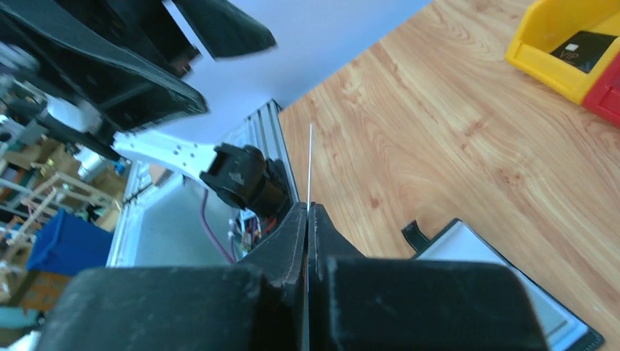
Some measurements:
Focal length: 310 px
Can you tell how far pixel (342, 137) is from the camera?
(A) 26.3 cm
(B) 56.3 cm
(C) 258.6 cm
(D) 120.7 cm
(B) 56.3 cm
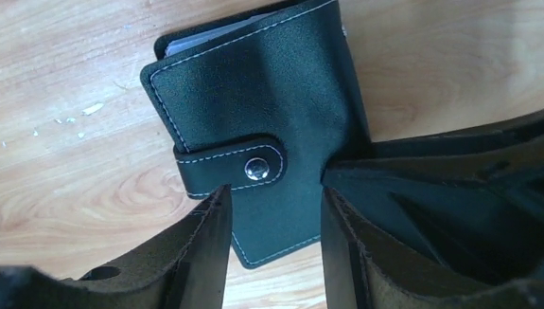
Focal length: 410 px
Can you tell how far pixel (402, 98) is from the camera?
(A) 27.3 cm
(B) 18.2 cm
(B) 18.2 cm
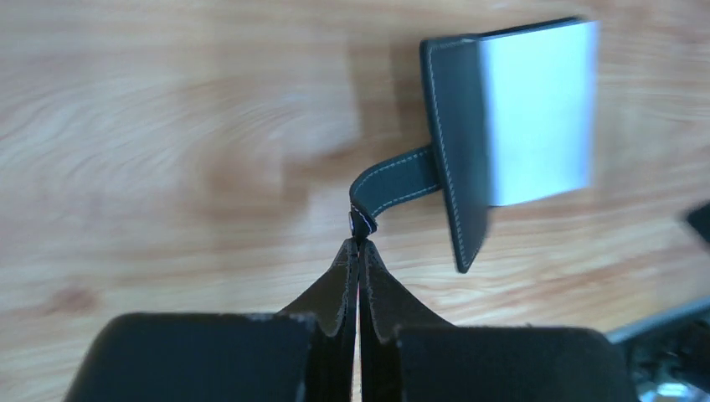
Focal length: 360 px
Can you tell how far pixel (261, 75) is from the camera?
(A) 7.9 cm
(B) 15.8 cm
(B) 15.8 cm
